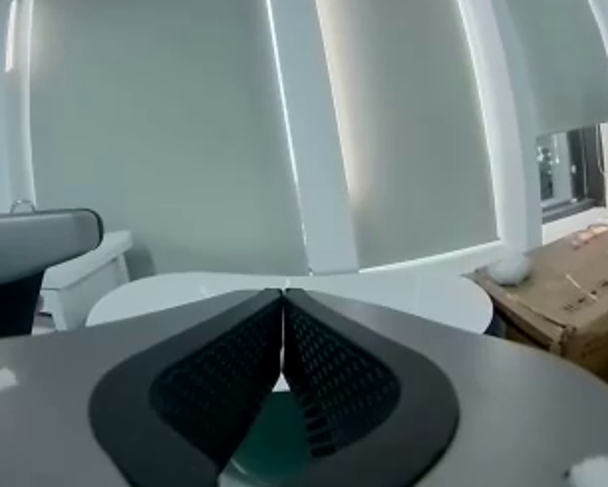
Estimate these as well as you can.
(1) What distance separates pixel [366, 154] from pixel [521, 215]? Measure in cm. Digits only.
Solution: 77.7
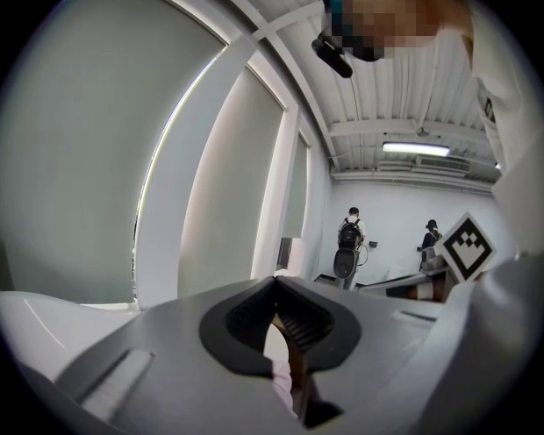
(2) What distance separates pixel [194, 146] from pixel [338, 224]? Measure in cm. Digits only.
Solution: 305.5
